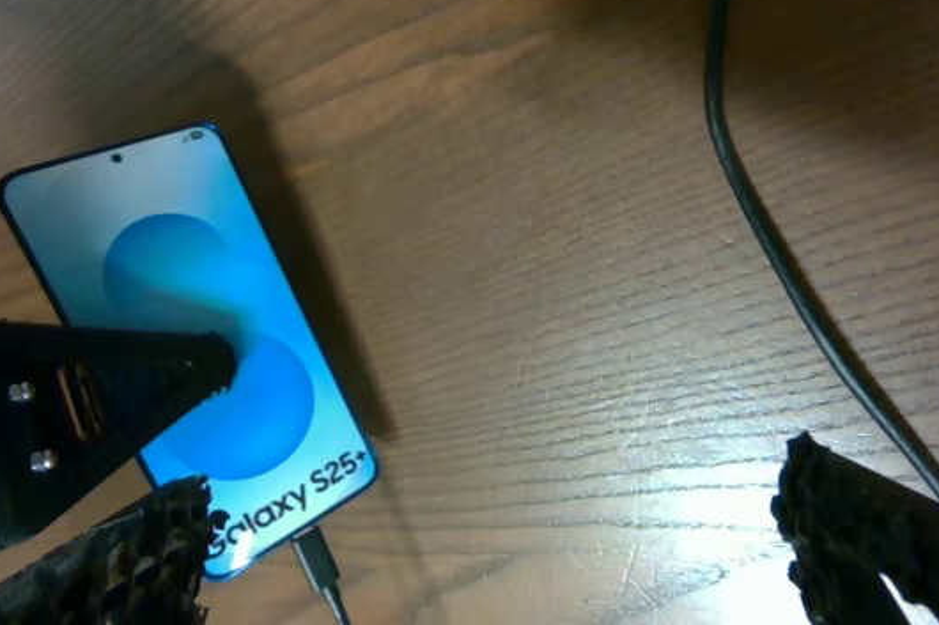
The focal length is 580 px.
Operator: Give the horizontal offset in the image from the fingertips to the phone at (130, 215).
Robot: left 12.1 cm
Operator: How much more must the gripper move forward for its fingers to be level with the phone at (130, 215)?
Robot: approximately 12.5 cm
